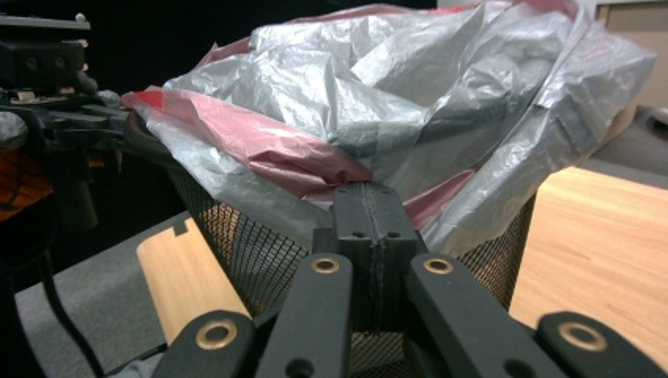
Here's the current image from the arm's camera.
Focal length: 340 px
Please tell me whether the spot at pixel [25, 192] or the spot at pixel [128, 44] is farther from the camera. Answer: The spot at pixel [128, 44] is the farther one.
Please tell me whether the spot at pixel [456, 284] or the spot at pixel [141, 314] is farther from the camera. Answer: The spot at pixel [141, 314] is the farther one.
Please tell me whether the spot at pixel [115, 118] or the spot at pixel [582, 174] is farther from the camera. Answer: The spot at pixel [582, 174] is the farther one.
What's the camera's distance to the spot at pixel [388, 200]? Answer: Looks like 9.7 cm.
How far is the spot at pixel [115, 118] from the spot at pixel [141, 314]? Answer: Close to 117.4 cm.
